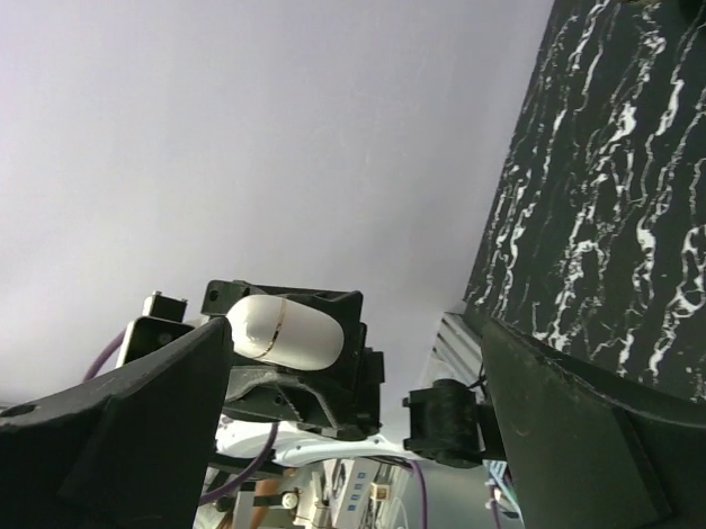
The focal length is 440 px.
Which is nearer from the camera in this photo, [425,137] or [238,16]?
[238,16]

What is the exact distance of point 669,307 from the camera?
0.378m

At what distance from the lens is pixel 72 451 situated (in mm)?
68

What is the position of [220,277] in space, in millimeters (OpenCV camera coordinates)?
(-219, 22, 728)

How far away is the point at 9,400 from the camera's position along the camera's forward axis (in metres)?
0.722

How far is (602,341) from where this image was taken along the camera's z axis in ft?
1.455

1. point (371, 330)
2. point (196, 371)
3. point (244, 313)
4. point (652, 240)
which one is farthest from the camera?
point (371, 330)

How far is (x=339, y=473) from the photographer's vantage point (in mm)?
1062

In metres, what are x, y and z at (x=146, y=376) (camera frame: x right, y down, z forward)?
(-0.045, 0.024, 0.095)

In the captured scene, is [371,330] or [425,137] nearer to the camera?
[425,137]

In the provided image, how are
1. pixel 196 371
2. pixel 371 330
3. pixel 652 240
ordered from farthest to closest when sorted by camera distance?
pixel 371 330 > pixel 652 240 > pixel 196 371

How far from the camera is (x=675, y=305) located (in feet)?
1.227

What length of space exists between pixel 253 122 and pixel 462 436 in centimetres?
52.4

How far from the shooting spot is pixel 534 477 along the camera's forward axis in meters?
0.103

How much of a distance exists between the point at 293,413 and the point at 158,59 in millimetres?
592

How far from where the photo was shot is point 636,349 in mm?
403

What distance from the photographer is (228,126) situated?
2.197ft

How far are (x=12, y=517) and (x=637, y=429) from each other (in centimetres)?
9.0

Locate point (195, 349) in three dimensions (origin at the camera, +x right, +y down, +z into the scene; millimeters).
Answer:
(-42, 23, 118)

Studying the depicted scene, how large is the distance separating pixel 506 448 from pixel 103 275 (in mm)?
720

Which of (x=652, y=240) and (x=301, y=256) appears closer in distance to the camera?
(x=652, y=240)

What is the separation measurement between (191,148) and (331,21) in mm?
281

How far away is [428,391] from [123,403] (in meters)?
0.437
